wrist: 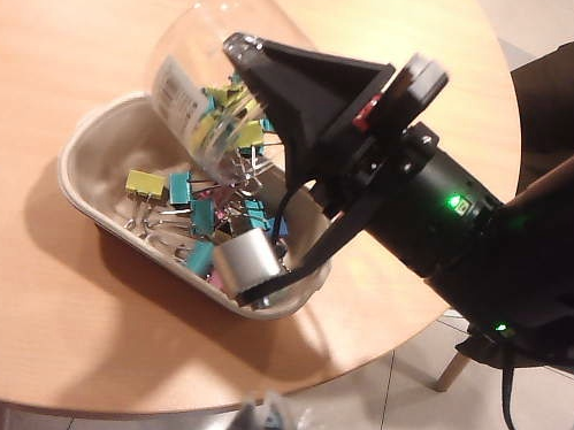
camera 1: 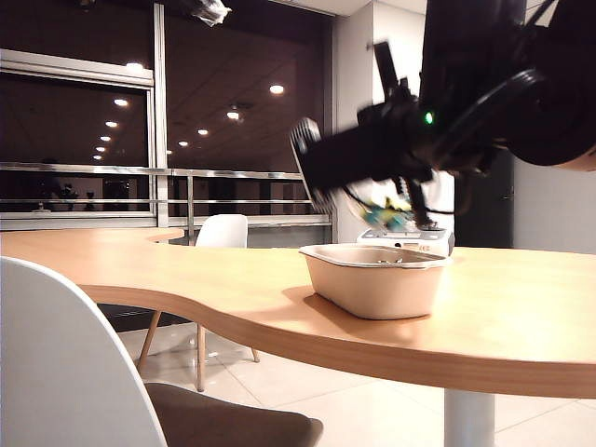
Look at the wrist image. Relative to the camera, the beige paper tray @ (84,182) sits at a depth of 350 millimetres.
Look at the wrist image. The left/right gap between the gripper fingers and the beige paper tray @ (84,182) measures 142 millimetres left.
